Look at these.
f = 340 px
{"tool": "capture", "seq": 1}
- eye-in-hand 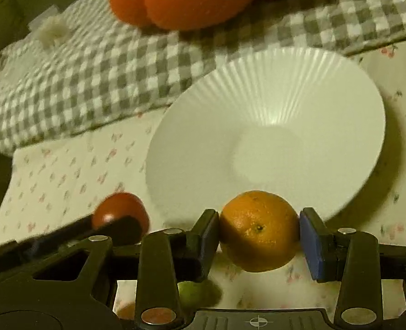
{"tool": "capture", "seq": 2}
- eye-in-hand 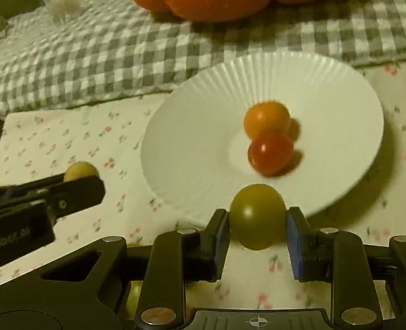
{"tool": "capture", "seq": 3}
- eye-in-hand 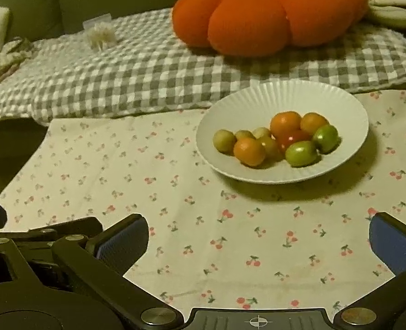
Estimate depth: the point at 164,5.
97.5 cm
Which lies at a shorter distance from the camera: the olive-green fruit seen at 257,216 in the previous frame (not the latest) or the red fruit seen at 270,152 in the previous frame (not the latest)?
the olive-green fruit
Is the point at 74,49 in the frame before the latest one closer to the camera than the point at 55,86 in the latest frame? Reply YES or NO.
YES
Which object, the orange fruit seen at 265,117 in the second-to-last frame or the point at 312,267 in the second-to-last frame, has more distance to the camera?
the orange fruit seen at 265,117 in the second-to-last frame
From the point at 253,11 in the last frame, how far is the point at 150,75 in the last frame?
20.8 cm
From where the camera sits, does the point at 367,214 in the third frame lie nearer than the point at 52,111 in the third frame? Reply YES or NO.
YES
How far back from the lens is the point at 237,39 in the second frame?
38.5 cm
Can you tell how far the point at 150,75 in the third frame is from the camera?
57.3 cm
